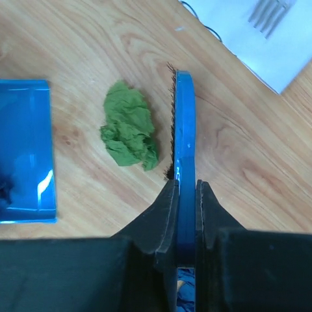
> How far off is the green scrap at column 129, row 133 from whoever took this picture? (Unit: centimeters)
Approximately 24.0 cm
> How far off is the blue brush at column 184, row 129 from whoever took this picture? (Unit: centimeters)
Approximately 13.4 cm
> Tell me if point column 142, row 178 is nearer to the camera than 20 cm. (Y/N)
N
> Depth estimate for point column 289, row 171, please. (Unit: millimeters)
Approximately 258 mm
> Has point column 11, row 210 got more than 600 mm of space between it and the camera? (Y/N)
N
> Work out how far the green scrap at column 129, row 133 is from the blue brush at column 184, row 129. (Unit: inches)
Approximately 4.4 in
